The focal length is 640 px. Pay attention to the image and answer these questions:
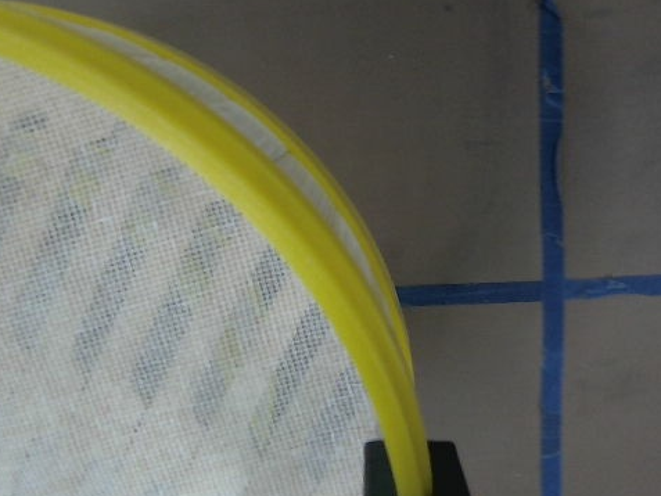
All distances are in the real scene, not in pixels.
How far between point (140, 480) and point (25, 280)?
0.058 m

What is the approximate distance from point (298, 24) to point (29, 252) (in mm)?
168

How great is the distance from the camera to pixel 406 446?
122 millimetres

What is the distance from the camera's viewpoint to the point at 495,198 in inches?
11.33

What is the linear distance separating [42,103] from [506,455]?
0.265 meters

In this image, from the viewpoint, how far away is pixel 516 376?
0.306m

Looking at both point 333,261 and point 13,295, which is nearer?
point 333,261

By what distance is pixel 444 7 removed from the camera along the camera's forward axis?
10.70 inches

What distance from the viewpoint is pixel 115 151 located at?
144 mm

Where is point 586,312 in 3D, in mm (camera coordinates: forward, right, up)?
(295, 119, -30)

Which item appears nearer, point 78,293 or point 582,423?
point 78,293

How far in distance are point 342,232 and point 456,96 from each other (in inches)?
6.78

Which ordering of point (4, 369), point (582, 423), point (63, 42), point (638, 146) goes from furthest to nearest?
point (582, 423), point (638, 146), point (4, 369), point (63, 42)

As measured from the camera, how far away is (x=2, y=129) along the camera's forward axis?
5.69 inches

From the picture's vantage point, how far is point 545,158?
28.2cm

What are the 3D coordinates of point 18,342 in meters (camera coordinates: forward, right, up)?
(0.161, -0.076, -0.023)

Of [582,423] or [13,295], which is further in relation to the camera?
[582,423]

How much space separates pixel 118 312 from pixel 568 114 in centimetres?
20.9

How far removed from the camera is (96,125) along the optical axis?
5.62 inches

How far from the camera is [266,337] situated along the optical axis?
0.153 metres

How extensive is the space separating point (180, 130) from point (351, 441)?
3.41 inches

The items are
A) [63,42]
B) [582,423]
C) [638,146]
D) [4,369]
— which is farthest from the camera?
[582,423]

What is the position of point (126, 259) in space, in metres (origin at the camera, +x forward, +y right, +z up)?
(0.153, -0.047, -0.003)
